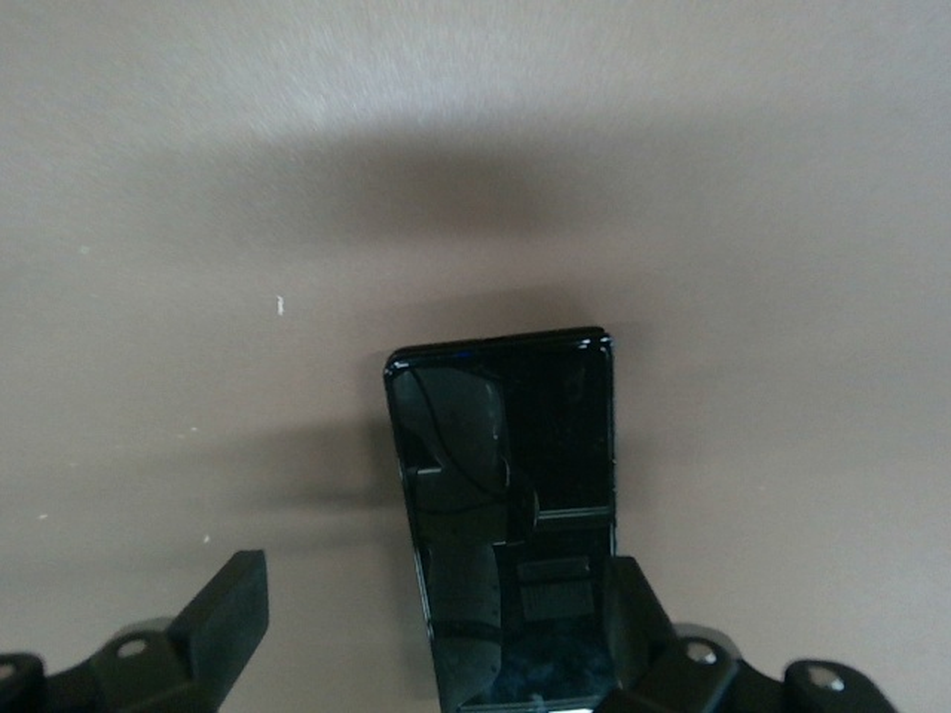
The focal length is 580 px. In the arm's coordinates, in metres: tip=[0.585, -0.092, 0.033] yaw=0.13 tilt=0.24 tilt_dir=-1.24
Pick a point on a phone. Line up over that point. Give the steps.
Phone: pixel (505, 490)
Where the gripper would land: (441, 506)
Gap right in the picture ~ 0.022 m
Gap up in the picture ~ 0.005 m
Picture right, in the arm's axes = (cos(yaw), sin(yaw)) = (cos(0.13), sin(0.13)) = (0.992, 0.130)
Picture up, in the arm's axes = (-sin(yaw), cos(yaw)) = (-0.130, 0.992)
Move = gap right * picture right + gap up * picture up = 0.022 * (0.992, 0.130) + 0.005 * (-0.130, 0.992) = (0.021, 0.008) m
Target = tip + move = (0.585, -0.092) + (0.021, 0.008) = (0.606, -0.084) m
Distance to move = sqrt(0.021**2 + 0.008**2) = 0.022 m
Lined up before the move (within 0.02 m)? 0.022 >= 0.02, so no
